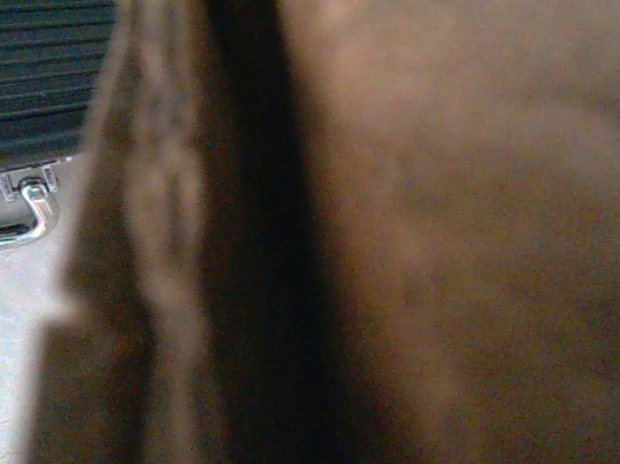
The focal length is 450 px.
Which one is more distant from the lens: pixel <1, 426> or the metal latch located at <31, 196>?
Answer: Pixel <1, 426>, it's more distant.
Which one is more distant from the lens: pixel <24, 385> or pixel <59, 107>?
Answer: Pixel <24, 385>, it's more distant.
Which one is more distant from the lens: pixel <15, 354> or pixel <38, 43>?
Answer: Pixel <15, 354>, it's more distant.
Which one is more distant from the lens: pixel <46, 264> or pixel <0, 44>?
Answer: Pixel <46, 264>, it's more distant.
Report the point-to-point distance between the metal latch located at <31, 196> and pixel <38, 43>. (Unit: mm)
Answer: roughly 69 mm
